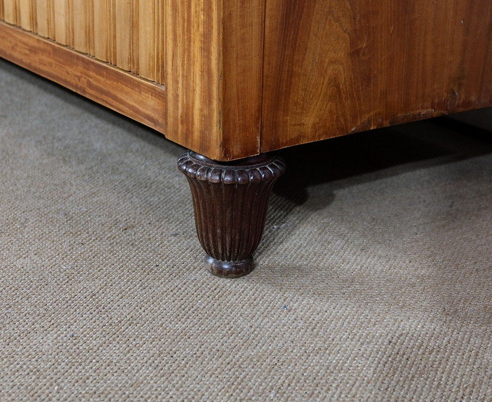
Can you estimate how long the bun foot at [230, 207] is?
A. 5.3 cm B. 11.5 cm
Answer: B
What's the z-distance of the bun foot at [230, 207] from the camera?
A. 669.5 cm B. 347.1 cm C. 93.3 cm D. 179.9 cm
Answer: C
